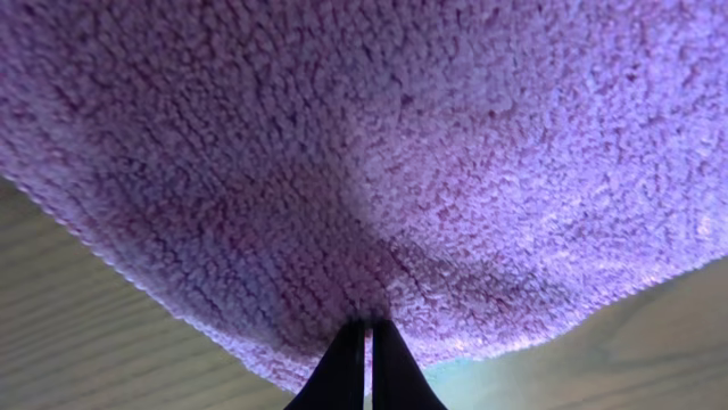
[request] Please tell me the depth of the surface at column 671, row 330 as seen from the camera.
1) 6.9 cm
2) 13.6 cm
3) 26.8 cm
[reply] 2) 13.6 cm
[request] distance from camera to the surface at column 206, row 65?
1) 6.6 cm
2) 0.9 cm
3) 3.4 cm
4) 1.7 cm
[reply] 1) 6.6 cm
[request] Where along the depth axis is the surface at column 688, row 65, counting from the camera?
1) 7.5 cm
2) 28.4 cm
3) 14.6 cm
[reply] 1) 7.5 cm
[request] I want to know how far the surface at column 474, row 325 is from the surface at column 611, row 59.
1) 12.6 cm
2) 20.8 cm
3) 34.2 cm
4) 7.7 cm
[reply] 4) 7.7 cm
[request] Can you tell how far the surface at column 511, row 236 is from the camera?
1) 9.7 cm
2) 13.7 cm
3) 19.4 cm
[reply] 1) 9.7 cm
